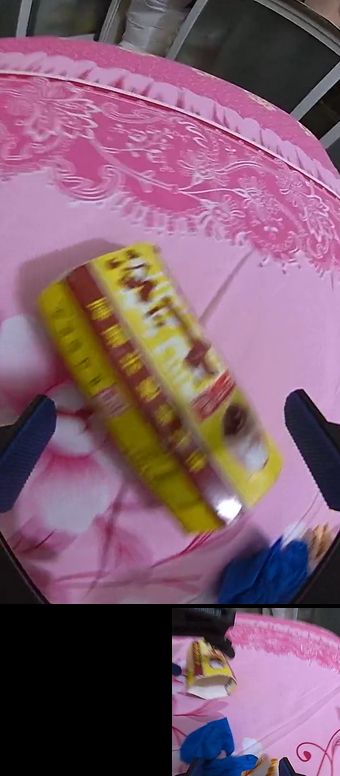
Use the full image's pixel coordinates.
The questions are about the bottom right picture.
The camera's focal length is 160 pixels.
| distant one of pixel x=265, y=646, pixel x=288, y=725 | pixel x=265, y=646 |
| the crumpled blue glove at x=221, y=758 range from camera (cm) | 12.1 |
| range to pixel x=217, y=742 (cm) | 12.5 |
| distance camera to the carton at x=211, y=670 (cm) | 17.9 |
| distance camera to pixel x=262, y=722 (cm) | 17.1 |
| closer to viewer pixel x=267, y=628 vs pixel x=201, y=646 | pixel x=201, y=646 |
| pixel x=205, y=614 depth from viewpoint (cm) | 11.4 |
